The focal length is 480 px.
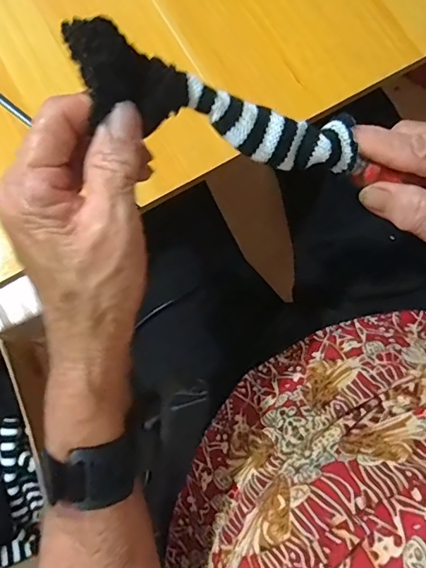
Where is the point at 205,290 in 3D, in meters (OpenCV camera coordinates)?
(-0.007, 0.005, 0.422)

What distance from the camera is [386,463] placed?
0.841 feet

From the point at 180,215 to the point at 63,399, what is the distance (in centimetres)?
22.4

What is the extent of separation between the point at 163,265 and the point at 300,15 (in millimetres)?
233

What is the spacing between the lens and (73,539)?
25.1 cm

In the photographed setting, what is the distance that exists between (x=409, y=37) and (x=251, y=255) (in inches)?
8.99

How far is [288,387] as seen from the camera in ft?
1.105

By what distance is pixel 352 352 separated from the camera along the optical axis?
333 mm

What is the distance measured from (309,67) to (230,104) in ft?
0.602

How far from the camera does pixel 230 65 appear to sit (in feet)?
1.199

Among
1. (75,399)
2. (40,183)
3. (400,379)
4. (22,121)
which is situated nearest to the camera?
(40,183)

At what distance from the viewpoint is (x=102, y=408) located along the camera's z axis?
23.2 cm

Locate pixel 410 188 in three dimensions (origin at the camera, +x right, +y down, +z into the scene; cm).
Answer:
(10.6, -5.2, 25.9)

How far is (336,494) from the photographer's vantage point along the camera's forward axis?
0.249 m

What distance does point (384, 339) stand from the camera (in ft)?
1.100

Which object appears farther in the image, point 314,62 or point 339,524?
point 314,62

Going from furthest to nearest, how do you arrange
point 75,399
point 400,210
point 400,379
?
1. point 400,379
2. point 400,210
3. point 75,399

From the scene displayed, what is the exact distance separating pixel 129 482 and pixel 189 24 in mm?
336

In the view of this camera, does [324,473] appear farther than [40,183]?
Yes

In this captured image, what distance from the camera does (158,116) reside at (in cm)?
21.2

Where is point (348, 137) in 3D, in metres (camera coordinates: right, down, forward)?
(0.070, -0.076, 0.246)

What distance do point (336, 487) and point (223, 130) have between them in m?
0.187

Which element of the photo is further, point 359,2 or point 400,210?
point 359,2
